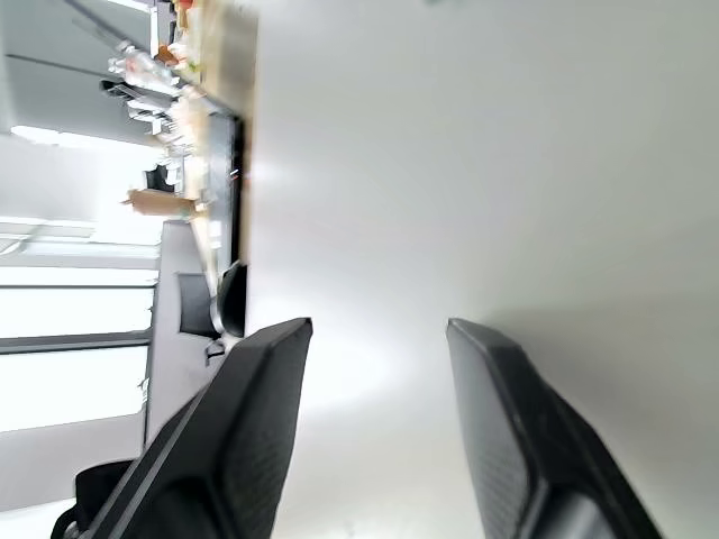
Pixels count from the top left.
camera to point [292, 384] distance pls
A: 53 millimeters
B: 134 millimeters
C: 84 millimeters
C
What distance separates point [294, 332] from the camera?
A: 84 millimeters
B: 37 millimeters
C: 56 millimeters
A
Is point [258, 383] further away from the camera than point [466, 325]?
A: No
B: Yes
A
